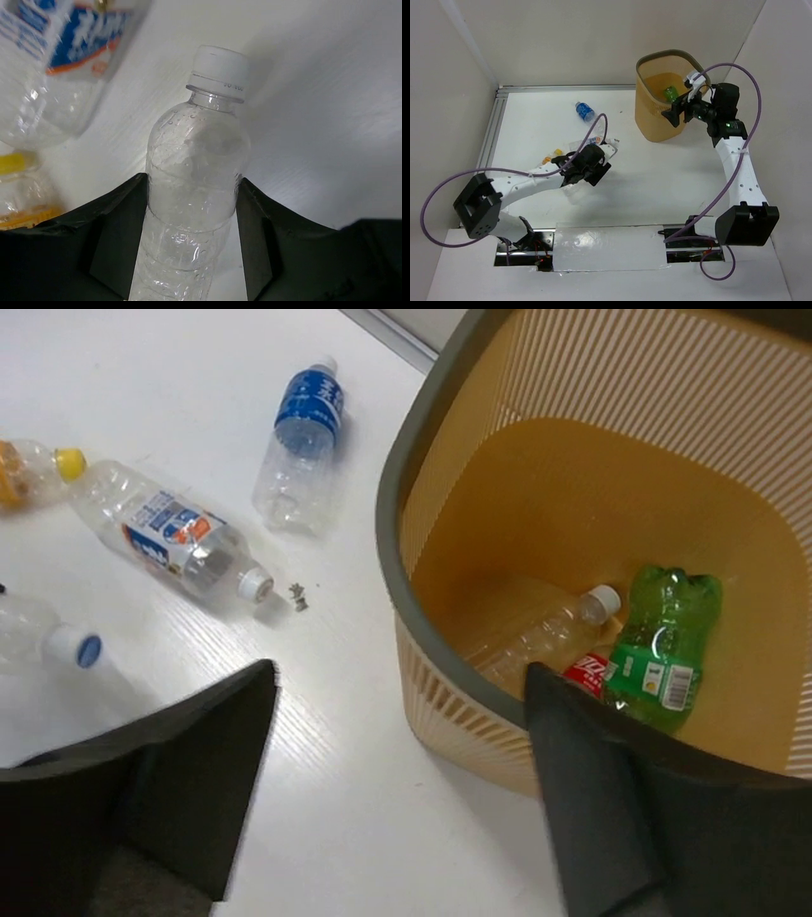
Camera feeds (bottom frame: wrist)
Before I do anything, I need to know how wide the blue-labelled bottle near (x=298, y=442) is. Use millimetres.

68 mm.

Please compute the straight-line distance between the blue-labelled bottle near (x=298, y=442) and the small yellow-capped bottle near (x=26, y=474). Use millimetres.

260 mm.

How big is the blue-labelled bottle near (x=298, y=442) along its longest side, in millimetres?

187 mm.

